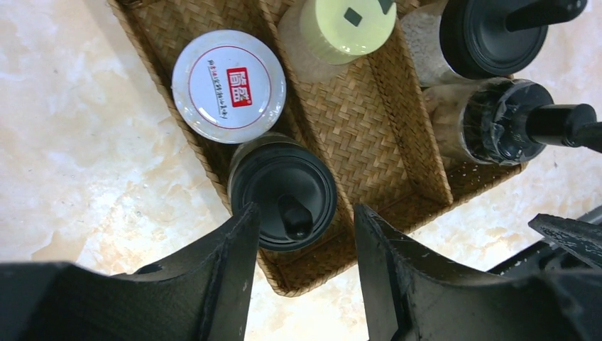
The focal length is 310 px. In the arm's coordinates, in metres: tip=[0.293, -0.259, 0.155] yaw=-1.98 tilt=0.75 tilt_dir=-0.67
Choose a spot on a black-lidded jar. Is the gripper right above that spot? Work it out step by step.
Black-lidded jar: at (281, 177)
Going straight down, the gripper lands at: (306, 210)
Error right in the image ≈ -0.008 m
Error up in the image ≈ 0.012 m
Image right, in the arm's axes = (cos(yaw), sin(yaw)) = (cos(-1.98), sin(-1.98)) = (-0.398, -0.917)
Image up, in the arm's axes = (-sin(yaw), cos(yaw)) = (0.917, -0.398)
Move = error right × image right + error up × image up = -0.008 × (-0.398, -0.917) + 0.012 × (0.917, -0.398) = (0.014, 0.003) m
New position = tip + move = (0.293, -0.259) + (0.014, 0.003) = (0.307, -0.256) m
Length of the move = √(0.014² + 0.003²) = 0.014 m
Lined up (within 0.02 m)? 0.014 < 0.02, so yes
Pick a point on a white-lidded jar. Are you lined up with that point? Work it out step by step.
White-lidded jar: at (228, 82)
Going straight down, the gripper lands at: (306, 210)
Error right in the image ≈ -0.034 m
Error up in the image ≈ 0.064 m
Image right, in the arm's axes = (cos(yaw), sin(yaw)) = (cos(-1.98), sin(-1.98)) = (-0.398, -0.917)
Image up, in the arm's axes = (-sin(yaw), cos(yaw)) = (0.917, -0.398)
Move = error right × image right + error up × image up = -0.034 × (-0.398, -0.917) + 0.064 × (0.917, -0.398) = (0.072, 0.006) m
New position = tip + move = (0.293, -0.259) + (0.072, 0.006) = (0.365, -0.253) m
Length of the move = √(0.072² + 0.006²) = 0.072 m
Lined up (within 0.02 m)? 0.072 ≥ 0.02, so no
